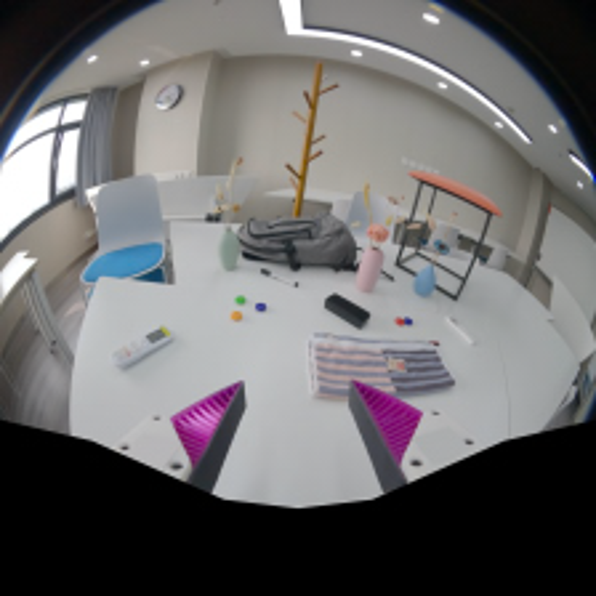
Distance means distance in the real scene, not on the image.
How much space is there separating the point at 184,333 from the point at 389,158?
9.492 ft

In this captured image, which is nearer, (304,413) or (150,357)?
(304,413)

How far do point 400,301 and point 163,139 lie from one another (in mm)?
2863

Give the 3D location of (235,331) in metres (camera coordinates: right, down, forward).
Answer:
(-0.153, 0.083, 0.550)

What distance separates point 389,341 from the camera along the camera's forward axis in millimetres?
583

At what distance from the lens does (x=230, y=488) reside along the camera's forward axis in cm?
25.0

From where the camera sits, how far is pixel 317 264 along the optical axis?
91.0 centimetres

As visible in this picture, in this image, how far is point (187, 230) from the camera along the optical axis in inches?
42.56

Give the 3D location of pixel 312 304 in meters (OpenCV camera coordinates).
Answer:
(0.042, 0.022, 0.686)

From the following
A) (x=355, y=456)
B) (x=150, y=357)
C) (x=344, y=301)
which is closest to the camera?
(x=355, y=456)

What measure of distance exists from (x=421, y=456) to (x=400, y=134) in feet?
10.307

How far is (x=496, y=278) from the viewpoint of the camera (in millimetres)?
1258

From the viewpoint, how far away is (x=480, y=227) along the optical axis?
2668 mm

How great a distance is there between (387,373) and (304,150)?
1.198 meters

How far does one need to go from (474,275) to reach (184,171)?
2503 millimetres

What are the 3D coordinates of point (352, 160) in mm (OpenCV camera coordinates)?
(647, -1625, 2387)

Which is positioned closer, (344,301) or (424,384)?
(424,384)

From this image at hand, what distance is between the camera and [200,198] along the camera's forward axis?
58.13 inches

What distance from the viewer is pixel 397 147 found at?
2.222 metres

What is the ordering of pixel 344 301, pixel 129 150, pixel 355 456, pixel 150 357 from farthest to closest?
1. pixel 129 150
2. pixel 344 301
3. pixel 150 357
4. pixel 355 456

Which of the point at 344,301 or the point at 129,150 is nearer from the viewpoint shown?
the point at 344,301

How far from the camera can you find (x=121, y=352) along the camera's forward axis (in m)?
0.385

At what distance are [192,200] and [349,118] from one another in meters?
2.044
